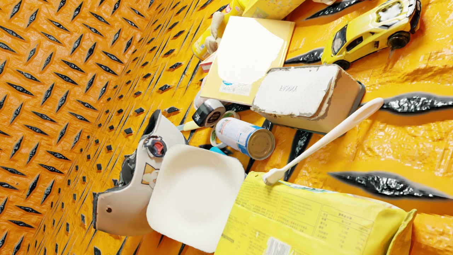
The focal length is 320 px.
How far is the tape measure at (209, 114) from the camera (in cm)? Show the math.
Edges: (220, 102), (197, 125)
Real size ≈ 7.3 cm
Apparent size = √((220 − 197)² + (125 − 102)²) = 33 px
Depth = focal length × real size / apparent size = 320 × 7.3 / 33 = 70.8 cm
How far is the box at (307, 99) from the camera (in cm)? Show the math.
Edges: (260, 84), (358, 105)
Real size ≈ 15.1 cm
Apparent size = √((358 − 260)² + (105 − 84)²) = 100 px
Depth = focal length × real size / apparent size = 320 × 15.1 / 100 = 48.3 cm
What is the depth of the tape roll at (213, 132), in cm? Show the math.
Edges: (232, 110), (215, 146)
Real size ≈ 8.5 cm
Apparent size = √((232 − 215)² + (146 − 110)²) = 40 px
Depth = focal length × real size / apparent size = 320 × 8.5 / 40 = 68.0 cm
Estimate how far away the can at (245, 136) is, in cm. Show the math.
Edges: (217, 122), (273, 150)
Real size ≈ 11.2 cm
Apparent size = √((273 − 217)² + (150 − 122)²) = 63 px
Depth = focal length × real size / apparent size = 320 × 11.2 / 63 = 56.9 cm
